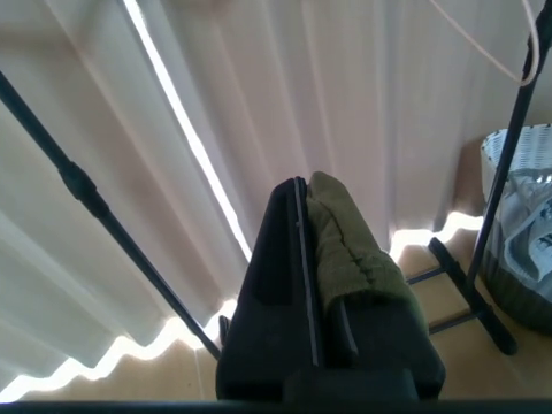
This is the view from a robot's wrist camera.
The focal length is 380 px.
- Tell me if the spot at (544, 309) is farther away than the spot at (21, 384). Write 1 for yes and 0 for no.
- 0
- Estimate depth: the spot at (186, 201). Tell me briefly.
- 34.1 inches or so.
- What's the range from the camera to the spot at (451, 89)? Tell me briefly.
- 33.4 inches, roughly.
- The spot at (419, 223) and the spot at (169, 48): which is further from the camera? Answer in a sentence.
- The spot at (419, 223) sits farther back.
